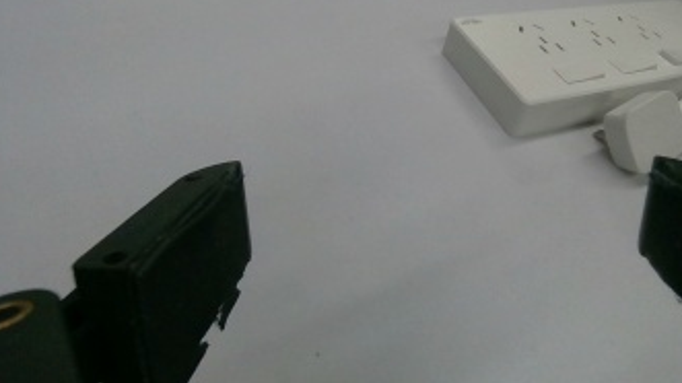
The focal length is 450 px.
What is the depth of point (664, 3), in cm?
34.7
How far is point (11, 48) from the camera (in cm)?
23.4
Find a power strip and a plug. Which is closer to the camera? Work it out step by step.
Power strip: pixel (553, 64), depth ~ 25.8 cm
Plug: pixel (643, 126), depth ~ 22.2 cm
Depths: 22.2 < 25.8
Closer to the camera: plug
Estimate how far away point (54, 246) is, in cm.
16.3
